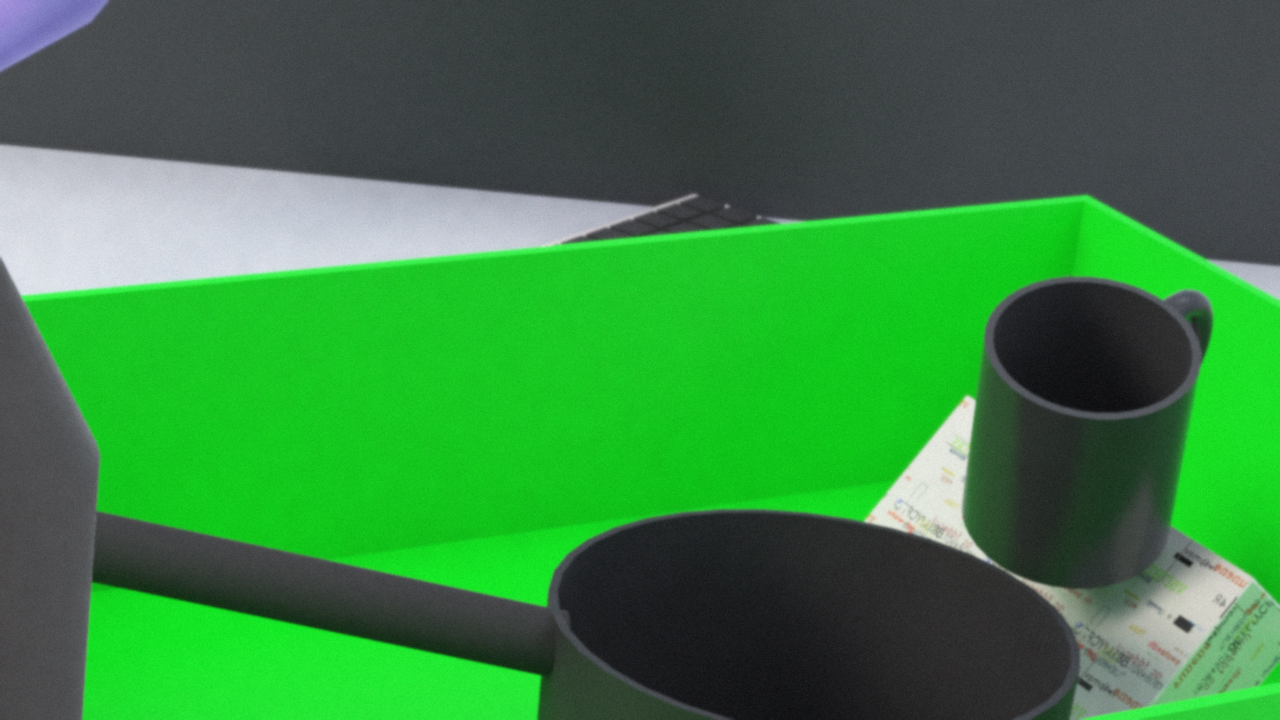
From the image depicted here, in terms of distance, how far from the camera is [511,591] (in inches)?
55.46

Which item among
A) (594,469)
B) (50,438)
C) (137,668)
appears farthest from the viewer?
(594,469)

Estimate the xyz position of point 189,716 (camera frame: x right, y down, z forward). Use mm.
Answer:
(-154, 122, 1284)

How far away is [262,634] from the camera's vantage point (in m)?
1.350

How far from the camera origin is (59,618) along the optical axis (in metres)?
0.894

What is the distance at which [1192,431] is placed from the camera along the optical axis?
1506 mm

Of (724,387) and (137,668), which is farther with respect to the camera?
(724,387)

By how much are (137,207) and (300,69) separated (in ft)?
0.372

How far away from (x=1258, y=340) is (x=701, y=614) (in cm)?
30.9

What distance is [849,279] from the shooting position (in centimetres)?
150.0

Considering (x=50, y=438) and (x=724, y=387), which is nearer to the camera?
(x=50, y=438)

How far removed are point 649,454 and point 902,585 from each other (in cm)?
23.4

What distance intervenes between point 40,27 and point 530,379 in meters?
0.257

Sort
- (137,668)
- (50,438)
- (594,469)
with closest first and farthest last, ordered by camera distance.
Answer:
1. (50,438)
2. (137,668)
3. (594,469)

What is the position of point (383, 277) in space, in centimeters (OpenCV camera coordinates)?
(-9.5, -3.0, 138.2)

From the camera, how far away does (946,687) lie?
1.264m

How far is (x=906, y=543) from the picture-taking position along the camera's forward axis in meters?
1.260

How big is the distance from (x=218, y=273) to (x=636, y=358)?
0.308 m

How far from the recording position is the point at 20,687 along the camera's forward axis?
889mm

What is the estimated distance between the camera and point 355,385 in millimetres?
1394

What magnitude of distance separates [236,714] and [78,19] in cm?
36.0

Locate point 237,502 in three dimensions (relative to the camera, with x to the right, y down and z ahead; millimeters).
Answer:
(-149, 53, 1386)
